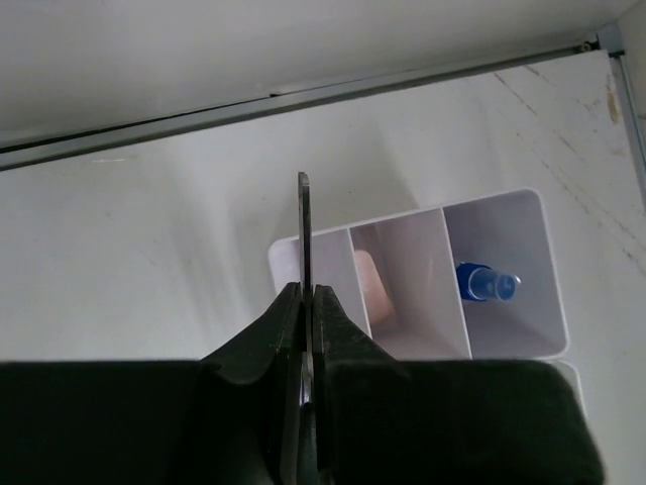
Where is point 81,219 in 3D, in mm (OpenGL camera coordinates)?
(-180, 21, -288)

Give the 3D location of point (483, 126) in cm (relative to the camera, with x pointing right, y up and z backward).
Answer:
(14.3, 11.0, -35.6)

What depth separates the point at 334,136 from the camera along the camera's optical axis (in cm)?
32.8

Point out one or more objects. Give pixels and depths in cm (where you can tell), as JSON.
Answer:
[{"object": "organizer box", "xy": [525, 243], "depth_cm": 22.8}, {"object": "scissors", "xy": [304, 217]}]

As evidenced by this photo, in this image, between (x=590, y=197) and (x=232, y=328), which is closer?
(x=232, y=328)

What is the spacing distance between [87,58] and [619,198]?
465 millimetres

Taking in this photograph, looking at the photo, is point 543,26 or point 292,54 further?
point 543,26

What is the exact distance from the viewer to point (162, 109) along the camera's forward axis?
0.309 metres

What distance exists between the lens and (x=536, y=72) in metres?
0.368

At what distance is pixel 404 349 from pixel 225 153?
20.0 cm

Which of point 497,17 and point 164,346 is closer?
point 164,346

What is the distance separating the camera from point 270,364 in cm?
7.4

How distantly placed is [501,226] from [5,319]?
34.4 cm

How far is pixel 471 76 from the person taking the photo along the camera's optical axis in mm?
355

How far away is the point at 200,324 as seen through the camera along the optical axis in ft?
0.998

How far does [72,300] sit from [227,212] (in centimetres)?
12.9

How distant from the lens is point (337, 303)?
12.0 centimetres

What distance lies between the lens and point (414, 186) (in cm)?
34.1
